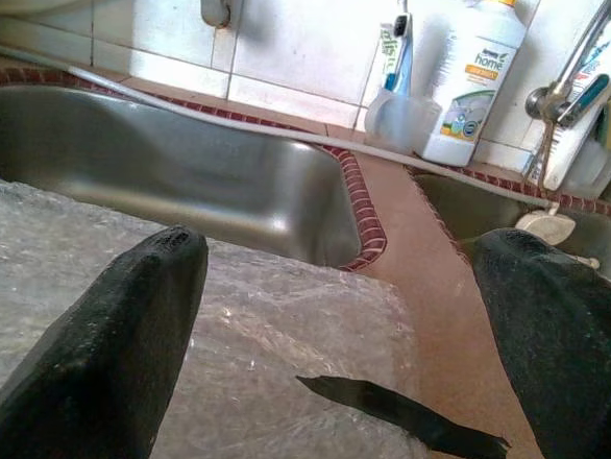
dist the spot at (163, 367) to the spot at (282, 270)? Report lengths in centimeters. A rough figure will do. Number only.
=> 15
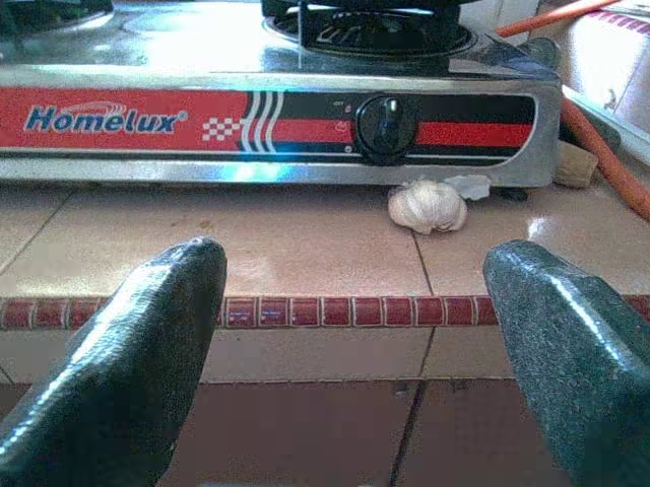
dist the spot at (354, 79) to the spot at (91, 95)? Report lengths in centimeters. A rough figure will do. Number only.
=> 19
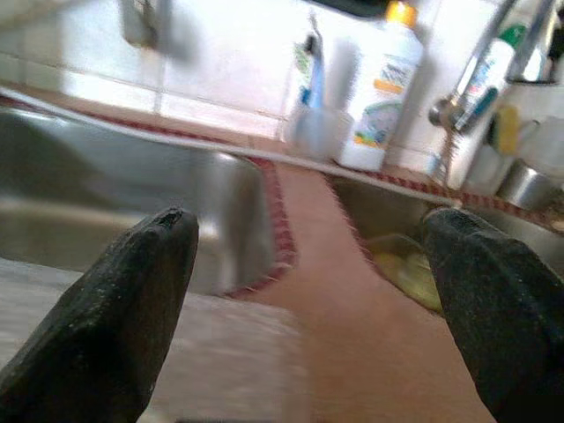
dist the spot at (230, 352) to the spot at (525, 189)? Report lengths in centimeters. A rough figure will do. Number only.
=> 60
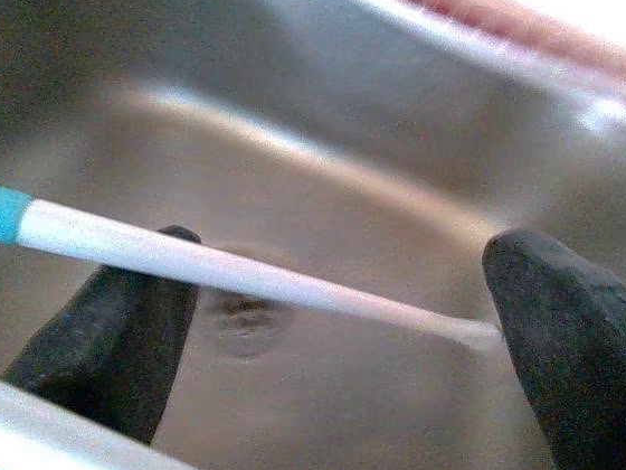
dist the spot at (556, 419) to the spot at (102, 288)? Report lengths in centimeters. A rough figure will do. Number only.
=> 8
